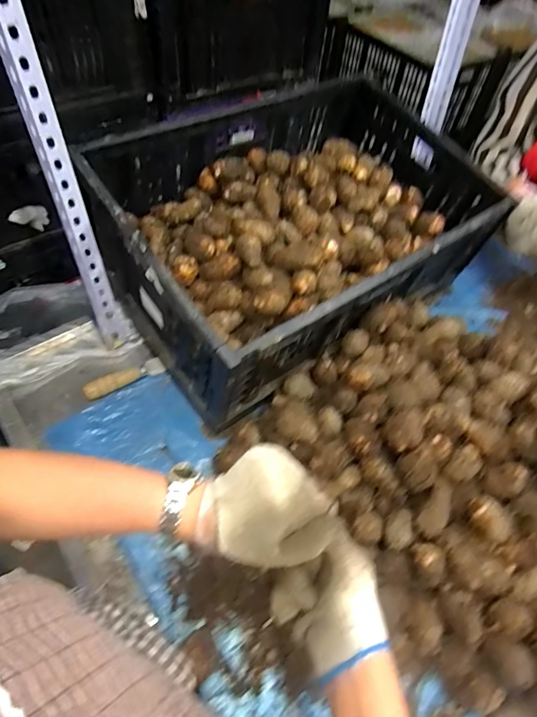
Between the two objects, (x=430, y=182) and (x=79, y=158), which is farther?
(x=430, y=182)

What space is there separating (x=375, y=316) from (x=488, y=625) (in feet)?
1.385

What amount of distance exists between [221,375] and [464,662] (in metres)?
0.418

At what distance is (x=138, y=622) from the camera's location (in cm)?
43.5

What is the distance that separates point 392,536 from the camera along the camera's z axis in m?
0.531

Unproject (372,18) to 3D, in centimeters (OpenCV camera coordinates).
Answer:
(36.0, -117.6, 148.2)

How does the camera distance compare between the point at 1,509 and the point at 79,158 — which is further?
the point at 79,158

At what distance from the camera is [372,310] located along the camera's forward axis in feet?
2.240

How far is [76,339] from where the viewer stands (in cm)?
73.8

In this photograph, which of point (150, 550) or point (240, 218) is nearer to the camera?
point (150, 550)

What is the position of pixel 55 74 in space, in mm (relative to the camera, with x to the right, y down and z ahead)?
(-365, -485, 732)

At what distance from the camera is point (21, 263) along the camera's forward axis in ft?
2.965

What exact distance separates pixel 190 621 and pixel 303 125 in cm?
82.4

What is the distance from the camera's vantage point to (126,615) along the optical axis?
17.39 inches

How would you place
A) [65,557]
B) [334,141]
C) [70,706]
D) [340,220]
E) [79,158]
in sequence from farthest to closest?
[334,141], [340,220], [79,158], [65,557], [70,706]

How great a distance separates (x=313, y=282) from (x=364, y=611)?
41.9 centimetres

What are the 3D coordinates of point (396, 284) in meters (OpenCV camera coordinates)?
(0.197, -0.113, 0.656)

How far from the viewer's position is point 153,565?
53.8cm

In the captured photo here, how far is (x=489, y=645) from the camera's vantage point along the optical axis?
470 mm

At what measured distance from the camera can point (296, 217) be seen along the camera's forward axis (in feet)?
2.372

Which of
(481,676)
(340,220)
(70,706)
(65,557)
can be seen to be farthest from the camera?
(340,220)

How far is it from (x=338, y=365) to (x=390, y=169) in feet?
1.459

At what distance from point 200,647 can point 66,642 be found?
25.2cm
